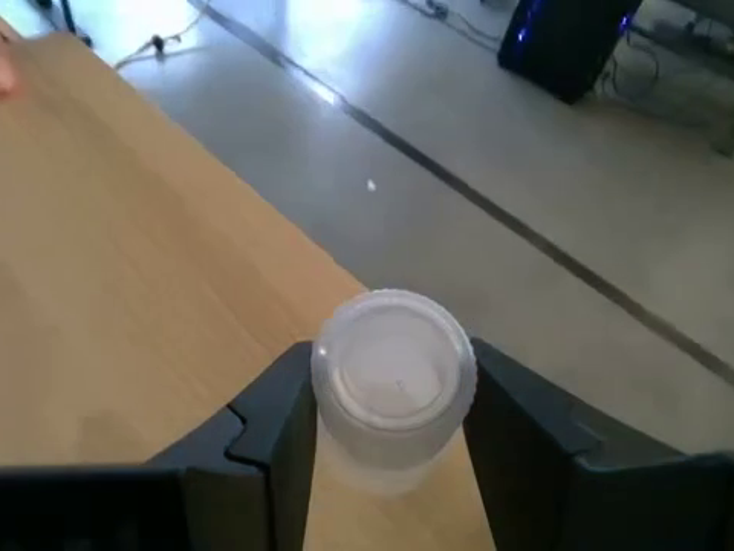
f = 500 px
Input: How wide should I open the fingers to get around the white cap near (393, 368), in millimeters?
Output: 31 millimeters
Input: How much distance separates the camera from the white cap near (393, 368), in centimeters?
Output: 9.1 centimeters
